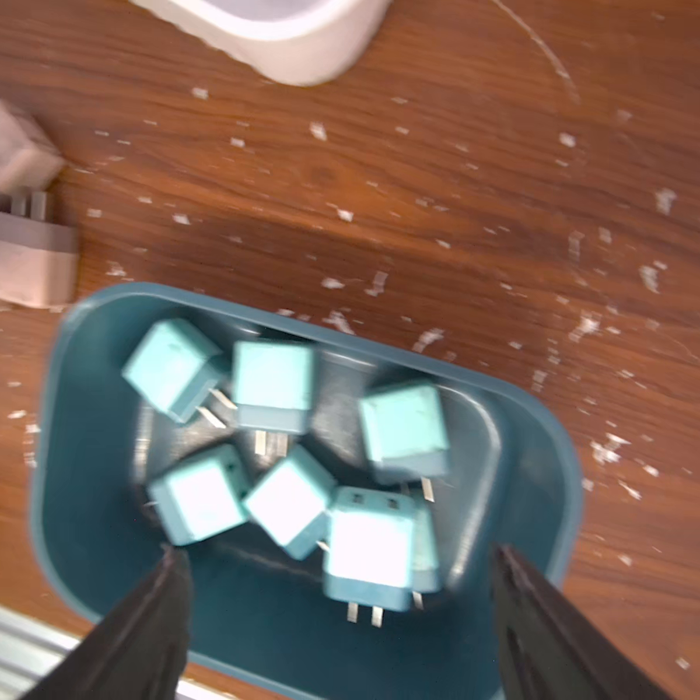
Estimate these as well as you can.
(1) How wide should I open the fingers to get around the teal plug at x=199, y=492 (cm)?
Solution: 5.3
(2) If I'm looking through this camera, how far away is the teal plug at x=199, y=492 (cm)?
Solution: 21.9
